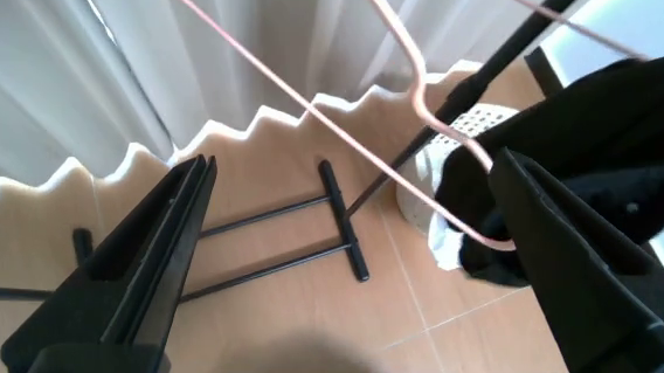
What's the range from the camera to pixel (98, 160), in inches? Tell me briefly. 41.0 in from the camera.
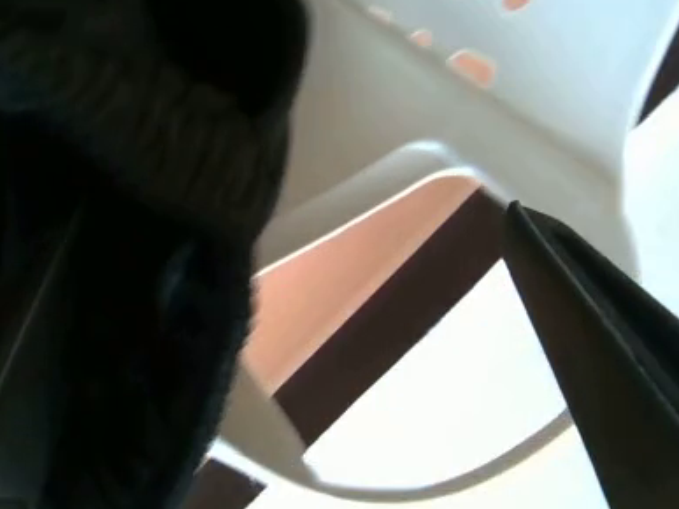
What's the range from the camera to pixel (388, 413), in inches? Tell me briefly. 26.4 in from the camera.
